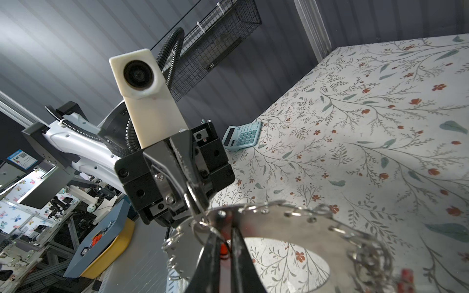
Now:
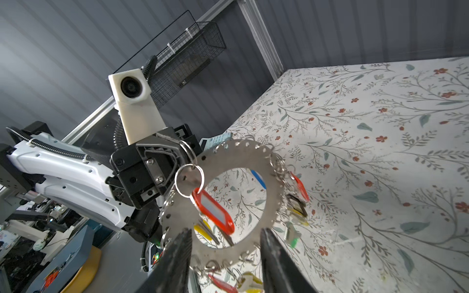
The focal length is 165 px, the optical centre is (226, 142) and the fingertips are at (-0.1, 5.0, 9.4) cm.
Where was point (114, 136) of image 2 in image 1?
[127, 131]
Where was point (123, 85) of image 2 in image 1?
[128, 72]
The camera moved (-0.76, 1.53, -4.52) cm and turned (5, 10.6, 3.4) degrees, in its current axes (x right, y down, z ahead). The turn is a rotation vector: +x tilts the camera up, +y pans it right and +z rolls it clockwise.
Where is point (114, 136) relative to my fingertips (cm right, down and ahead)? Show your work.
Match in image 1: (127, 131)
Lens distortion: small
Without the rotation = (127, 131) rotated by (-5, -10.6, -3.4) degrees = (80, 153)
Shift in x = 80 − 114 = -34 px
Pixels from centre = 80 − 226 = -146 px
Depth = (focal length × move right − pixels from centre × move ahead) / shift = (165 × (-0.76) − (-146) × (-4.52)) / (-34) = (-125.4 − 659.92) / (-34) = -785.32 / (-34) = 23.1 cm
Right of the camera = (x − centre x) × depth / focal length = (114 − 226) × 23.1 / 165 = -15.7 cm
Down from the camera = (y − centre y) × depth / focal length = (136 − 142) × 23.1 / 165 = -0.8 cm
From the fingertips = (right, down, depth) − fingertips = (-15.7, -0.8, 23.1) − (-0.1, 5.0, 9.4) = (-15.6, -5.8, 13.7) cm
Between the fingers? no
